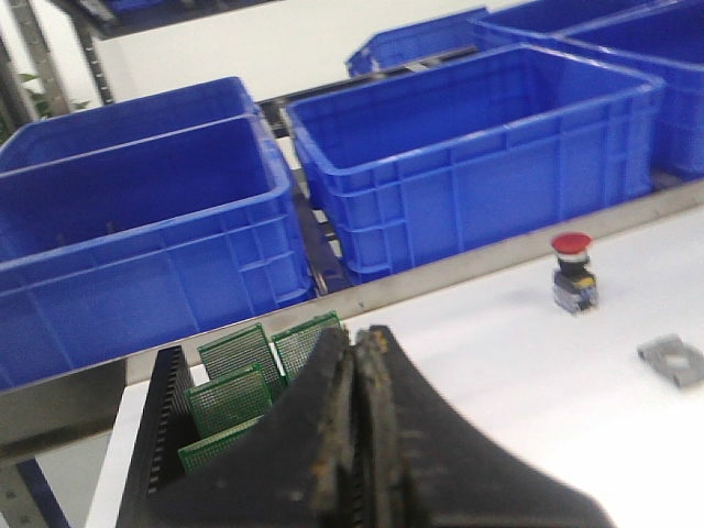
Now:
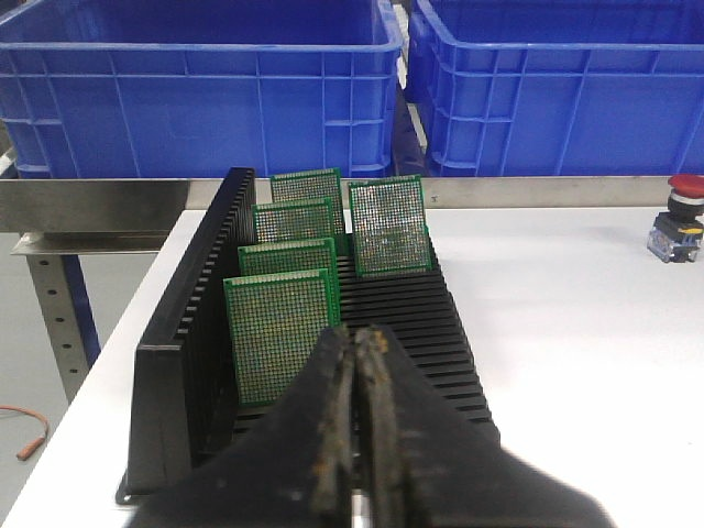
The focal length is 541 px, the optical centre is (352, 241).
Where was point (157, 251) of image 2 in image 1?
[110, 431]
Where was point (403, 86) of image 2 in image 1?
[307, 196]
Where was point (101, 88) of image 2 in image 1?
[15, 301]
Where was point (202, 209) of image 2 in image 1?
[144, 382]
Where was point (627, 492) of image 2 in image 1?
out of view
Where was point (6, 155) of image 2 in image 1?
out of view
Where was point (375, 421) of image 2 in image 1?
on the gripper
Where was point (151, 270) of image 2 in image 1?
[104, 468]
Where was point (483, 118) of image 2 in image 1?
[380, 224]
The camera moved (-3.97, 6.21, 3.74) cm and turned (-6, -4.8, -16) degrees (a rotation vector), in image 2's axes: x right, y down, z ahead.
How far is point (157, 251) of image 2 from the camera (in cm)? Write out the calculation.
In image 1: (110, 431)
Lens distortion: small
With the camera's turn undone = (110, 431) rotated by (6, 4.8, 16) degrees = (135, 302)
Shift in y = 302 − 251 = 51 px
Pixels from centre = 302 − 241 = 61 px
Depth = (focal length × move down − pixels from centre × move ahead) ÷ shift = (541 × 6.21 − 61 × 3.74) ÷ 51 = (3359.61 − 228.14) ÷ 51 = 3131.47 ÷ 51 = 61.4 cm
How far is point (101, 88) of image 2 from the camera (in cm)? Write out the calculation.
In image 1: (15, 301)
Lens distortion: small
With the camera's turn undone = (15, 301) rotated by (6, 4.8, 16) degrees = (78, 159)
Shift in y = 159 − 88 = 71 px
Pixels from centre = 159 − 241 = -82 px
Depth = (focal length × move down − pixels from centre × move ahead) ÷ shift = (541 × 6.21 − (-82) × 3.74) ÷ 71 = (3359.61 − (-306.68)) ÷ 71 = 3666.29 ÷ 71 = 51.6 cm
